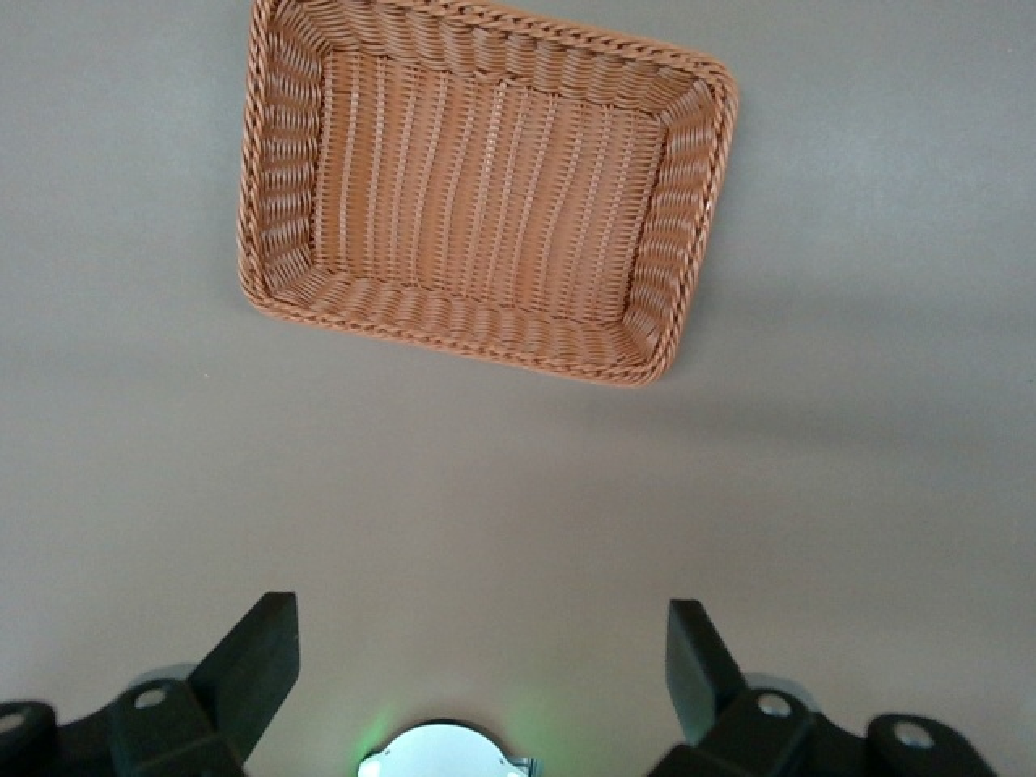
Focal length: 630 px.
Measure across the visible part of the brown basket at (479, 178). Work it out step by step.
Real size ≈ 34.4 cm
Edges: (244, 133), (708, 226)
Size in pixels = √((708 - 244)² + (226 - 133)²) = 473 px
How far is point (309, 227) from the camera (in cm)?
52.1
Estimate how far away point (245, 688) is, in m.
0.123
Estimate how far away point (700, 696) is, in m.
0.121
